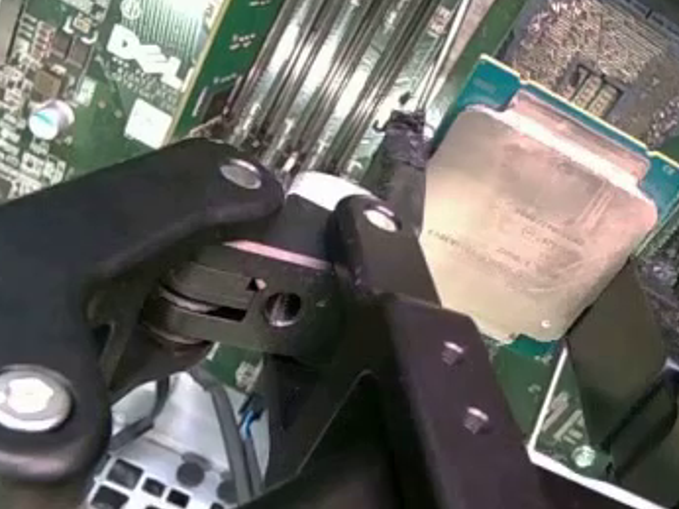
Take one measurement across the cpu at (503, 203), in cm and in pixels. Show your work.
Real size: about 4.1 cm
Edge pixels: (429, 161), (616, 268)
Size in pixels = sqrt((616 - 429)^2 + (268 - 161)^2) = 215 px
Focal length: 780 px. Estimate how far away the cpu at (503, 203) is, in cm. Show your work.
Distance = focal length * real size / size in pixels = 780 * 4.1 / 215 = 14.9 cm
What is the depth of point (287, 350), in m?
0.107
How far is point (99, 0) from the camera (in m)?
0.197
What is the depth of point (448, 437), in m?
0.074
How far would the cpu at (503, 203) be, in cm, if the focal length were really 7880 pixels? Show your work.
Distance = focal length * real size / size in pixels = 7880 * 4.1 / 215 = 150.3 cm
